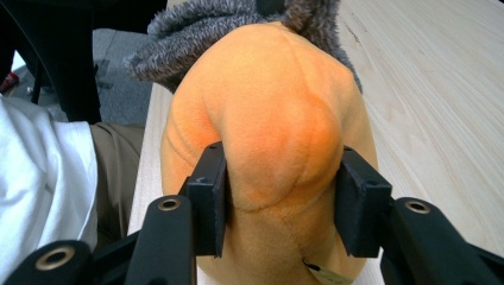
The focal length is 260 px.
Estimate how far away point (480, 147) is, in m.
0.245
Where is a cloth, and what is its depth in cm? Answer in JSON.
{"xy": [48, 159], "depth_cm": 26.3}
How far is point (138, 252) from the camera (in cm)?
5.2
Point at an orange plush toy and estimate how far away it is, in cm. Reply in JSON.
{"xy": [268, 97], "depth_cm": 7.9}
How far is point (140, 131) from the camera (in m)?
0.347
